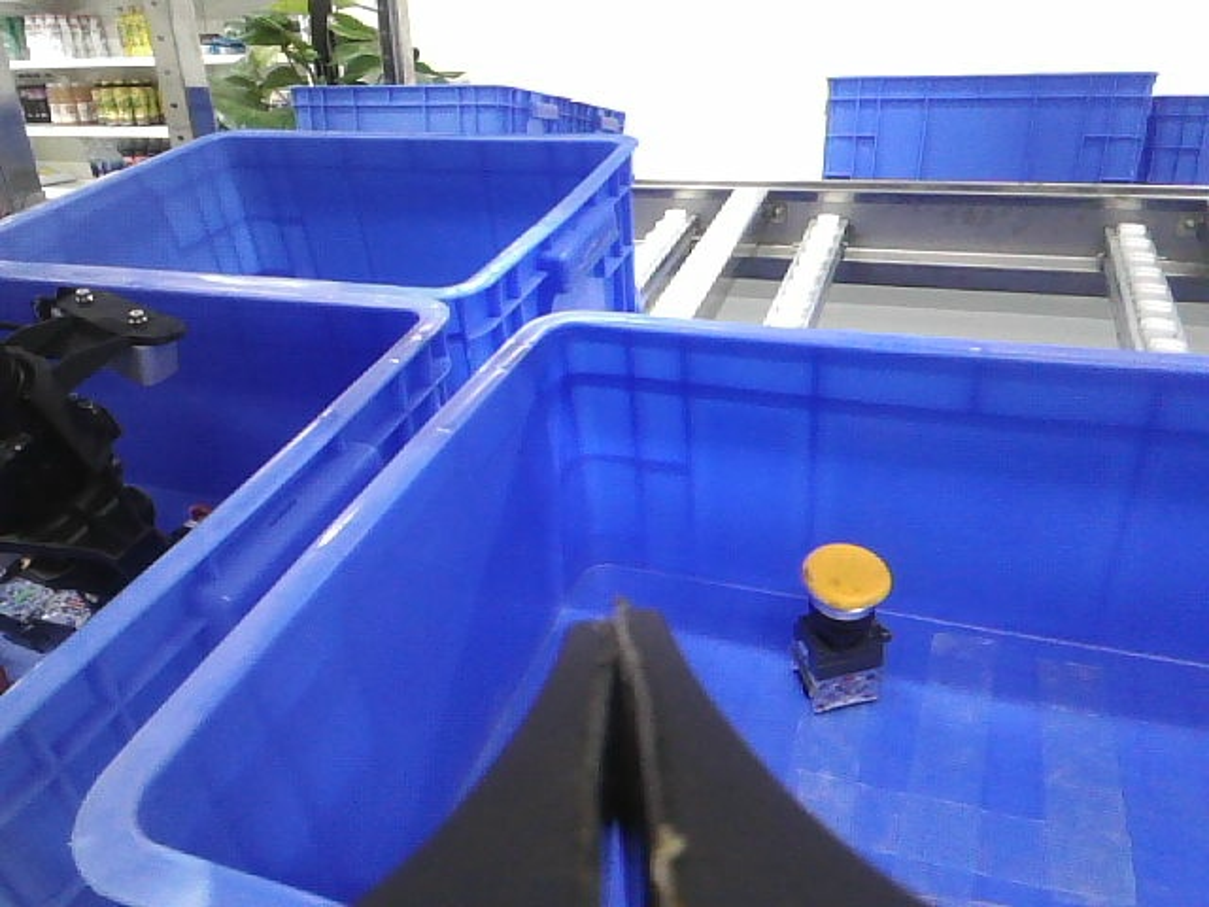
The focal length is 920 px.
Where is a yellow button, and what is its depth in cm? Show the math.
Position in the image: (845, 575)
Edges: (803, 576), (890, 576)
Span in the image = 890 - 803 = 87 px
Real span ~ 3.7 cm
Distance = focal length * real span / span in the image = 920 * 3.7 / 87 = 39.1 cm
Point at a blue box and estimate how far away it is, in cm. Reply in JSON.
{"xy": [346, 212], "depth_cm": 83.6}
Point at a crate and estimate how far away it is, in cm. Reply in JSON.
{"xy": [941, 127], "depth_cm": 114.9}
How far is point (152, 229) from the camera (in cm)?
78.0
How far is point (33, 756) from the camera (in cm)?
27.7
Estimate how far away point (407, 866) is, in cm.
6.7
